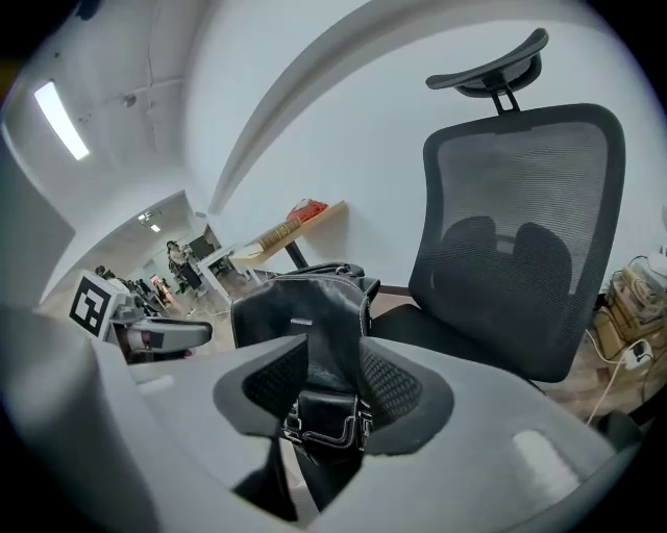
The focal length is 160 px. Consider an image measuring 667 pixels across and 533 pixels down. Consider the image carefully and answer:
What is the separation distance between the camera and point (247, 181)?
1301 millimetres

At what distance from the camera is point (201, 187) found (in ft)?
5.885

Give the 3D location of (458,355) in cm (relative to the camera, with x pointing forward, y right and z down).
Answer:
(28.6, 29.5, 21.9)

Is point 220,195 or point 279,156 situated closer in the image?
point 279,156

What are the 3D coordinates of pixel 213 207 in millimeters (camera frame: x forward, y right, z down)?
(2155, -2006, -932)

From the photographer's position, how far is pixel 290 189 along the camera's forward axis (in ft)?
3.461

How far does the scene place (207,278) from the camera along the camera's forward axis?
201.7cm

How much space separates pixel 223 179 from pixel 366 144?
1.614 meters

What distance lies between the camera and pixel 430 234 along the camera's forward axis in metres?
0.394

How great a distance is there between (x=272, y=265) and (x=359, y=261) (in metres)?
1.442

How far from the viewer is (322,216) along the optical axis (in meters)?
0.741

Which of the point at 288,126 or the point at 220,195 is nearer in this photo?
the point at 288,126

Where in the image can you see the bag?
(303, 312)

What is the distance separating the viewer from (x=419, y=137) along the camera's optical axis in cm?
47.3

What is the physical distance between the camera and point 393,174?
0.627m

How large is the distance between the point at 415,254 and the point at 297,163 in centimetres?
89.2

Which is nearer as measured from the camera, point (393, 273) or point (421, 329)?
point (421, 329)

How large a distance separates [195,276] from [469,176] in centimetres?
496.4
